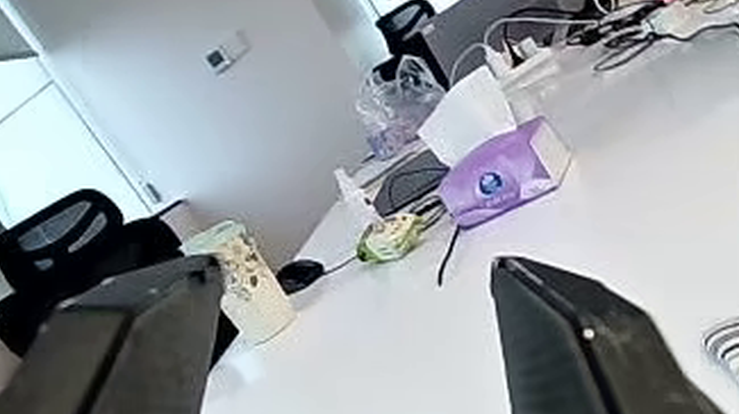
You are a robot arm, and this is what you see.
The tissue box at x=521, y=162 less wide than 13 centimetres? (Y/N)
Y.
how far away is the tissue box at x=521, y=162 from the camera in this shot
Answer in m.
I'd say 0.713 metres.
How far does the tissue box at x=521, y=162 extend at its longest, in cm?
Roughly 14.2 centimetres at its longest.
